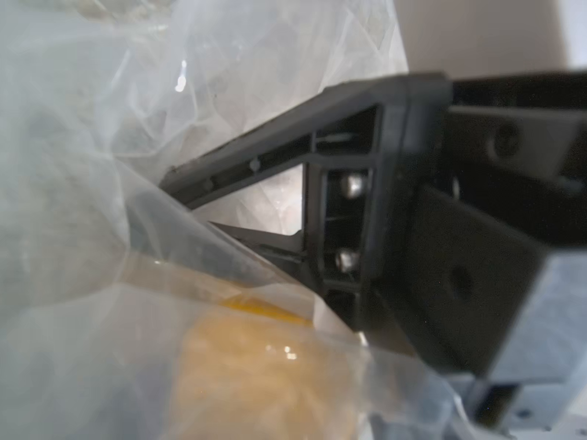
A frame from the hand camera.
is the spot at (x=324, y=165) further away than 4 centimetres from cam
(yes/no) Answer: Yes.
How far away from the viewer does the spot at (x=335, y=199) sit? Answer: Roughly 8.4 centimetres.
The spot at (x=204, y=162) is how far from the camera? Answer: Roughly 8.6 centimetres.
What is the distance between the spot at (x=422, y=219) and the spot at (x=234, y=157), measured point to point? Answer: Roughly 6.1 centimetres.
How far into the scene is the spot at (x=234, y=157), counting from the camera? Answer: Roughly 8.3 centimetres.
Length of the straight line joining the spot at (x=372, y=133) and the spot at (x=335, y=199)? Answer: Roughly 2.1 centimetres.
